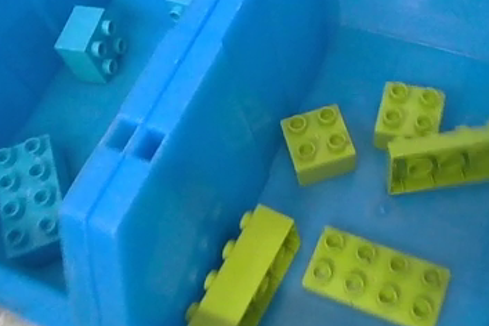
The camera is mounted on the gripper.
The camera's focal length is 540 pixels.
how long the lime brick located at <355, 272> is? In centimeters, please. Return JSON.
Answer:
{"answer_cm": 6.3}
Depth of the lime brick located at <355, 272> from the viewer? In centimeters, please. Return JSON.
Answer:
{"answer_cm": 25.4}
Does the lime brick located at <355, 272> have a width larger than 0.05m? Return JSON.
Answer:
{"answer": false}
